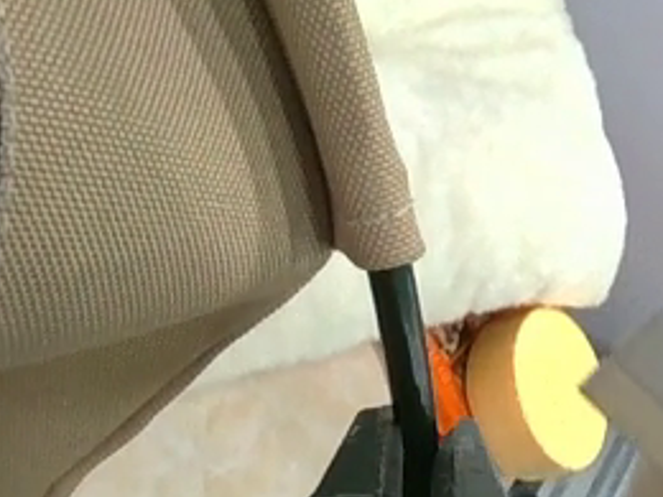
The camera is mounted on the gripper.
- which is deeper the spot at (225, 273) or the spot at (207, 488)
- The spot at (207, 488).
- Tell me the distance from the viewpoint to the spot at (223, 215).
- Around 4.7 inches.
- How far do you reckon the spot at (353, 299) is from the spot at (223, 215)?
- Around 14.2 inches.
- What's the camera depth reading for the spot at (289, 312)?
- Around 17.8 inches.
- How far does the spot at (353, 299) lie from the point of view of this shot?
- Around 18.8 inches.
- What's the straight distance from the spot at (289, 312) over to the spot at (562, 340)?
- Around 9.9 inches.
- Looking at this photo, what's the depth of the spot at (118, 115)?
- Around 4.2 inches.
